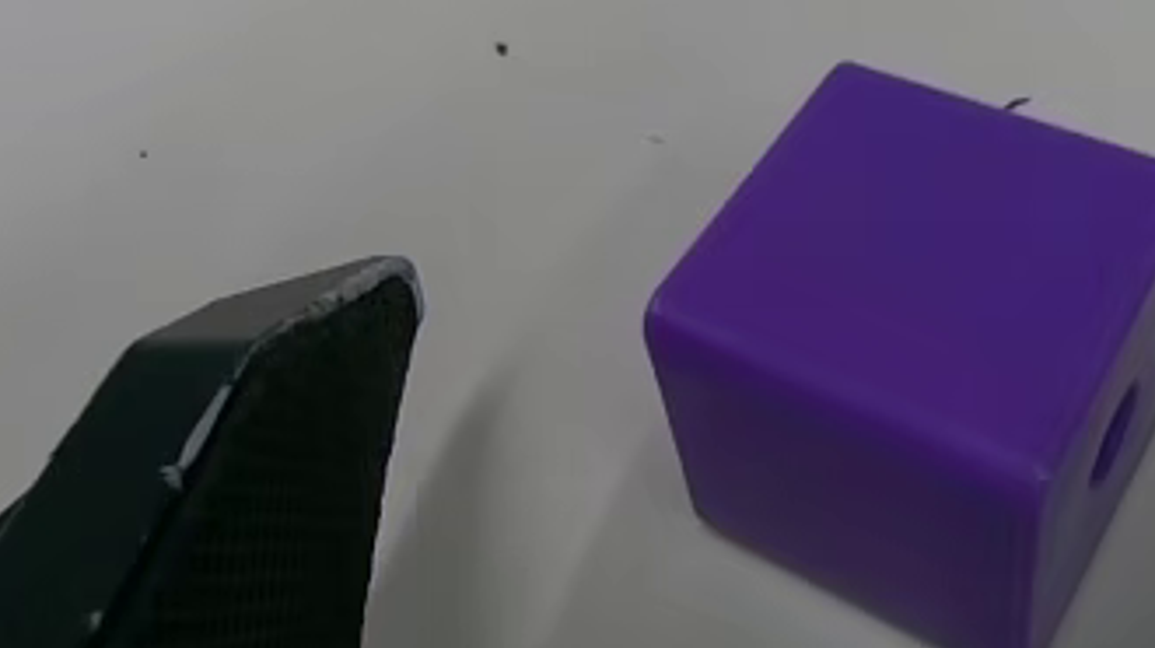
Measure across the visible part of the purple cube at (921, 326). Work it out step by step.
Physical size ≈ 3.7 cm
Opposite edges: (802, 574), (1022, 120)
Size in pixels = √((1022 − 802)² + (574 − 120)²) = 504 px
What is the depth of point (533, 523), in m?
0.112
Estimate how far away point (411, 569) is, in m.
0.110
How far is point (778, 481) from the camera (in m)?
0.096
